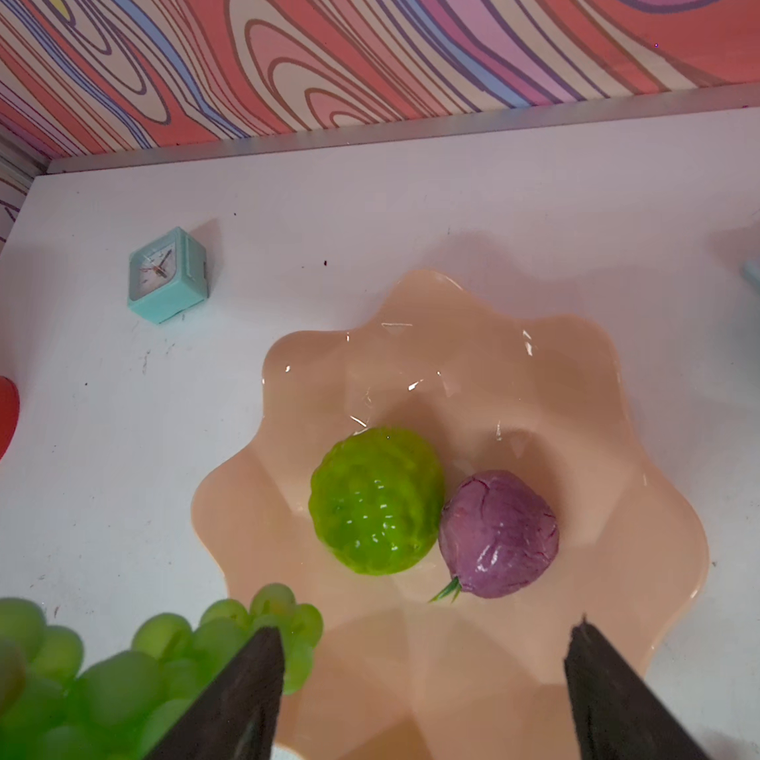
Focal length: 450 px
If a plate must go to the right of both the mauve ball at (500, 537) and the lime-green ball at (377, 498) in the image, which one must it go beside, the lime-green ball at (377, 498) or the mauve ball at (500, 537)?
The mauve ball.
In Hebrew reading order, which of the mauve ball at (500, 537) or the lime-green ball at (377, 498) would be read first?
The mauve ball.
